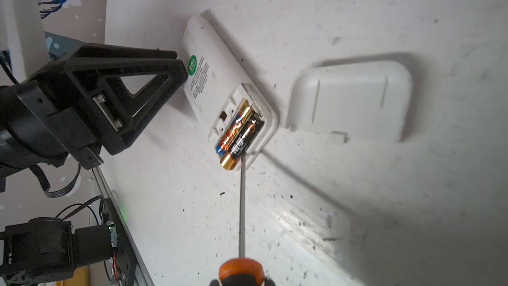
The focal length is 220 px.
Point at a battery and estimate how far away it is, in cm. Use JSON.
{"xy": [255, 124], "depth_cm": 13.3}
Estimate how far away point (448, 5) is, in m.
0.076
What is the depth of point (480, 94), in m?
0.071
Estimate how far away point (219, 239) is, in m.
0.182
